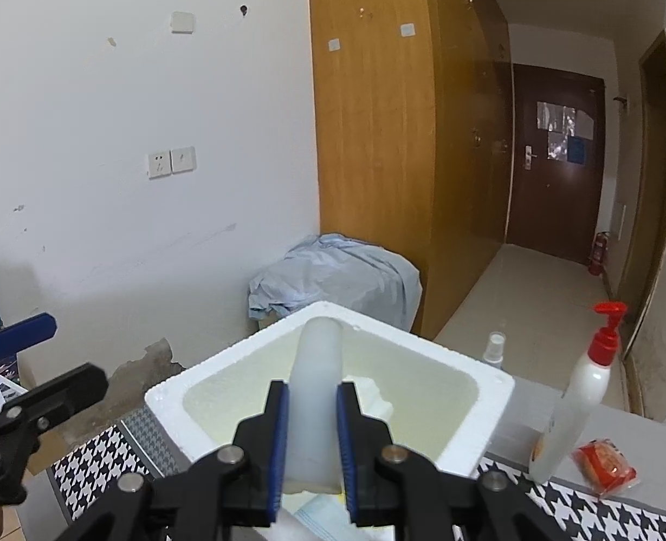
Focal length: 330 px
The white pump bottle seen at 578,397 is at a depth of 0.21 metres.
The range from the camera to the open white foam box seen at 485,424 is 0.16 metres.
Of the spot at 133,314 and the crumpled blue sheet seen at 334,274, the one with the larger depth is the crumpled blue sheet seen at 334,274.
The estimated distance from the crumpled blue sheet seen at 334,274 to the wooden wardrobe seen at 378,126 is 0.66 metres.
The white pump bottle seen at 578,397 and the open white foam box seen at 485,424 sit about 0.14 metres from each other.
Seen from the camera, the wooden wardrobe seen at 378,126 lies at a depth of 1.31 metres.
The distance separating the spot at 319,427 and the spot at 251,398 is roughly 0.15 metres.
